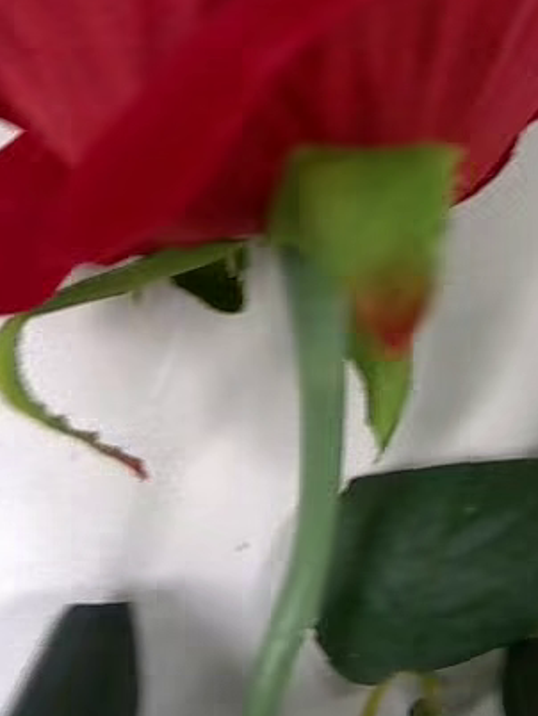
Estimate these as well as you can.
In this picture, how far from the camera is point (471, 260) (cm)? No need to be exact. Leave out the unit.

11

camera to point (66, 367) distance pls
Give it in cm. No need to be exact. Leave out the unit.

11

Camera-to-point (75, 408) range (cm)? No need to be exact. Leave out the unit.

11

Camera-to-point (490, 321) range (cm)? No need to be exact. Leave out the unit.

11

